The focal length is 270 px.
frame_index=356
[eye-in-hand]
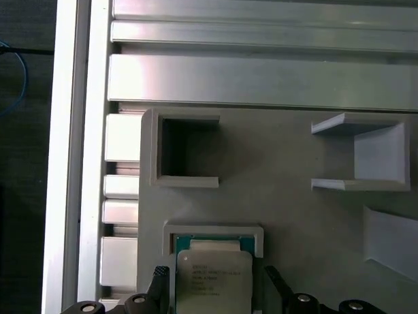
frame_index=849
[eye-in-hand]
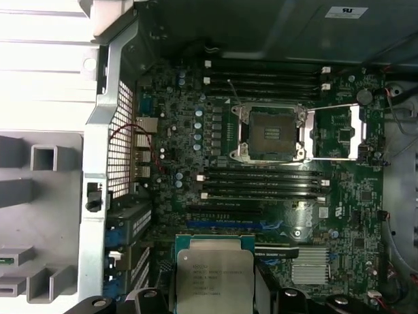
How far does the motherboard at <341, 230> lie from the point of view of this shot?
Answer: 13.1 inches
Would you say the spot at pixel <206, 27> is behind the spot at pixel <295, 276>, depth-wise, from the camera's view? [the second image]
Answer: no
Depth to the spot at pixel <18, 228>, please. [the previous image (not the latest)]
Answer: 39.6 inches
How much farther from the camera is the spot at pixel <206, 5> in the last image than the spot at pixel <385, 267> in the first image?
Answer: 2.3 inches
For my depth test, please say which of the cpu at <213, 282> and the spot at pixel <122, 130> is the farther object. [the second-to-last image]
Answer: the spot at pixel <122, 130>
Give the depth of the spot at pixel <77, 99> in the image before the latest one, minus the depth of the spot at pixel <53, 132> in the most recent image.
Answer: -6.6 inches
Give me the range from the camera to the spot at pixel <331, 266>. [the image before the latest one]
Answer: 6.6 inches
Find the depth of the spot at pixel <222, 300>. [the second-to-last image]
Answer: 5.9 inches
